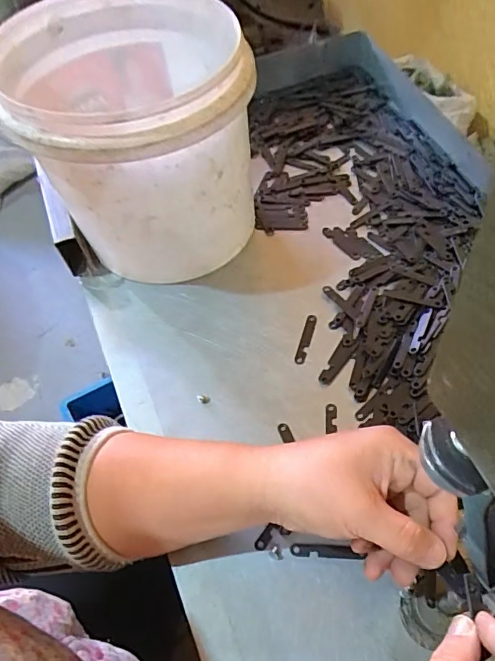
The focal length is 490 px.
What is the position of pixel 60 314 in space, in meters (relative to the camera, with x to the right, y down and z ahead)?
(-0.532, -0.018, 1.598)

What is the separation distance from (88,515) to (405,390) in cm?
24.3

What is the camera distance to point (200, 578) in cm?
30.9

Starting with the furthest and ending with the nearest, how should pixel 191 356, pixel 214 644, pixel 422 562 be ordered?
pixel 191 356 → pixel 214 644 → pixel 422 562

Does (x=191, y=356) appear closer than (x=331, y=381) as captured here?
No

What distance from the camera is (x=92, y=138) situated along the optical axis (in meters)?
0.38

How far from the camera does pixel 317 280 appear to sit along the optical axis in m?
0.47

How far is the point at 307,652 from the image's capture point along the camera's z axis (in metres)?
0.27

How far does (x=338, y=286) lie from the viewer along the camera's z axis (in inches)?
17.99

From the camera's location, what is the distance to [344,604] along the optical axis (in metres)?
0.28

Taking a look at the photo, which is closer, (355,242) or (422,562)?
(422,562)

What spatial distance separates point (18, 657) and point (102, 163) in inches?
12.28

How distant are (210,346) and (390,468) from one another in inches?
8.73

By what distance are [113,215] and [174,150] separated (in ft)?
0.26

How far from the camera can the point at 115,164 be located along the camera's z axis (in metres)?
0.39

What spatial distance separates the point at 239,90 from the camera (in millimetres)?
395

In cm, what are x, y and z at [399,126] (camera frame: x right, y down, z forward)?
(17.8, -22.0, 59.1)

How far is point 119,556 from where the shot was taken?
1.002 ft

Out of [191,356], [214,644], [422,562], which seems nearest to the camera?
[422,562]

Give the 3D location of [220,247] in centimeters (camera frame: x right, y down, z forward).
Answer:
(-1.8, -6.9, 48.3)

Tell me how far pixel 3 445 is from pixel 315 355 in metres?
0.23

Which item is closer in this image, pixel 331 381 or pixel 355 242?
pixel 331 381

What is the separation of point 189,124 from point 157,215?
0.08 meters
